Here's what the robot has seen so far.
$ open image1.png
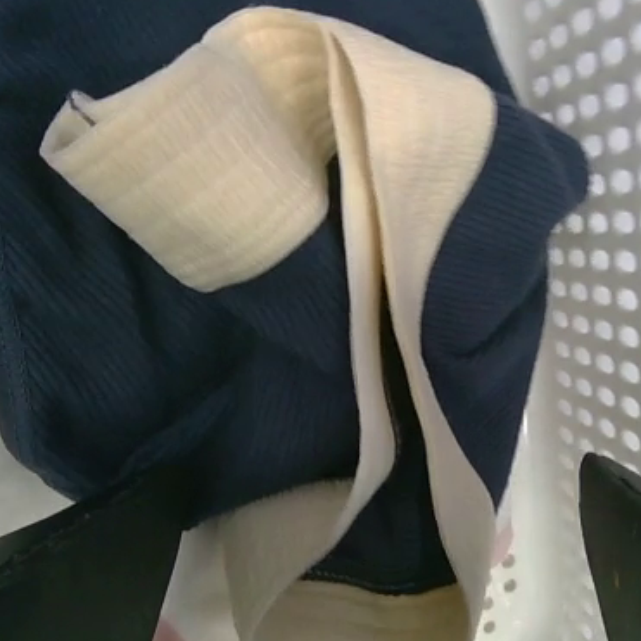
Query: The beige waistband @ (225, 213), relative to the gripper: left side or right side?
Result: left
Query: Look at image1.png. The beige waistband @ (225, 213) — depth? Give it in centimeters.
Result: 12.0
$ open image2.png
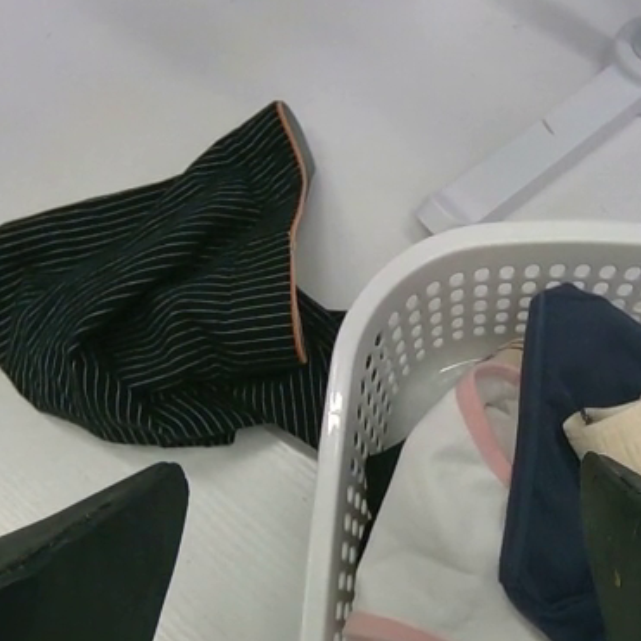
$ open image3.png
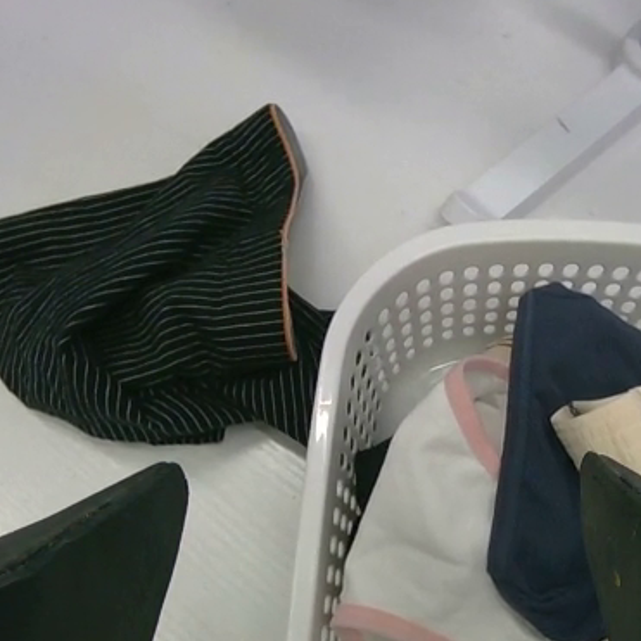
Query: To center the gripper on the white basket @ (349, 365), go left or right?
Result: left
